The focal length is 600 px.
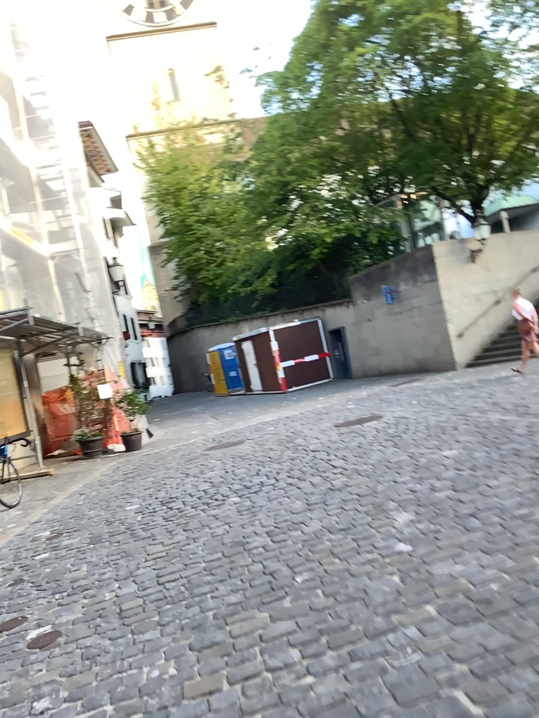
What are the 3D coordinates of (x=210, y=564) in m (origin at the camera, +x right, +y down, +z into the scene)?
(-0.38, 1.40, 3.92)

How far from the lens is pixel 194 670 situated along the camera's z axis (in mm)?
2629

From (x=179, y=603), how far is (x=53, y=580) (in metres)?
1.37

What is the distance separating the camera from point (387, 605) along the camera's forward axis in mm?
2801

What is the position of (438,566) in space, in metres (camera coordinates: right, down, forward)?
(0.89, 1.13, 3.12)

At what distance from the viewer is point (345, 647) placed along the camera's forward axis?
2.51 meters

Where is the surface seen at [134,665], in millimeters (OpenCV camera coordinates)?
(-627, 1474, 2797)

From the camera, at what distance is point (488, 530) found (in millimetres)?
3469

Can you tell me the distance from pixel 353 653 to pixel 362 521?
170 centimetres

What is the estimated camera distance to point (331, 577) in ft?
10.7

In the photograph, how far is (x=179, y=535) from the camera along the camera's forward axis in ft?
15.4

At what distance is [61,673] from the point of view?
2.87m

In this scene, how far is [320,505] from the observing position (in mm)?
4742

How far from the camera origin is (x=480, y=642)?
92.1 inches
